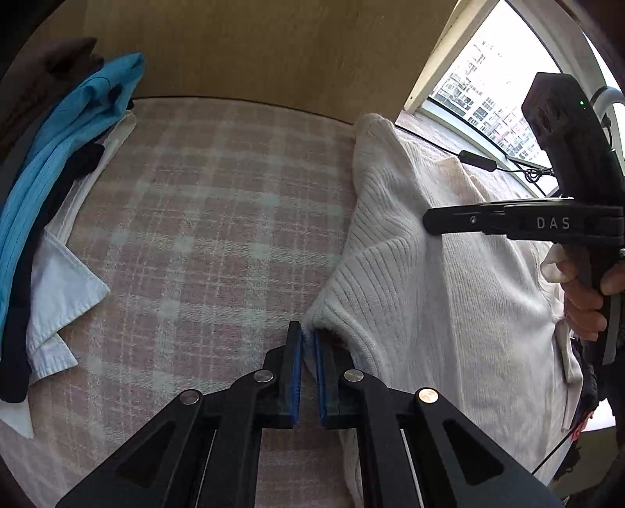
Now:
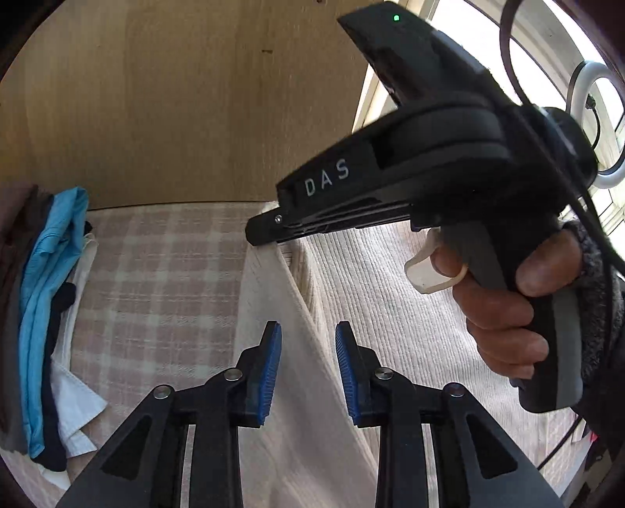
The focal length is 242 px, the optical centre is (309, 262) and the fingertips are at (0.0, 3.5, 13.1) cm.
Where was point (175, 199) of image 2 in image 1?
[236, 96]
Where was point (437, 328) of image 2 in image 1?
[478, 263]
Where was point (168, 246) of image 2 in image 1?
[223, 132]
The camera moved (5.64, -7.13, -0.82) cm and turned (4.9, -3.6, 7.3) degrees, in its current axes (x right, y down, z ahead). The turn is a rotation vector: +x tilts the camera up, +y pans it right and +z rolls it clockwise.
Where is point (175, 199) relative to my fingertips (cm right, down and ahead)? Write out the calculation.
Match in image 1: (236, 96)
Lens distortion: too large to triangulate
Depth ≈ 21.3 cm
Right of the camera ≈ -13.8 cm
Down from the camera ≈ -6.4 cm
Offset = (right, down, depth) - fingertips = (-13.8, -6.4, 21.3) - (0.0, 3.5, 13.1) = (-13.8, -9.9, 8.2) cm
Between the fingers? no
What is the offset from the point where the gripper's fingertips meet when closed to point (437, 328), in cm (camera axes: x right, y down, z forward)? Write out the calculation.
Match in image 1: (478, 263)
Lens distortion: too large to triangulate
Depth ≈ 20.1 cm
Right of the camera ≈ 12.2 cm
Down from the camera ≈ 6.2 cm
Offset = (right, down, depth) - fingertips = (12.2, 6.2, 20.1) - (0.0, 3.5, 13.1) = (12.2, 2.7, 7.0) cm
Between the fingers? no
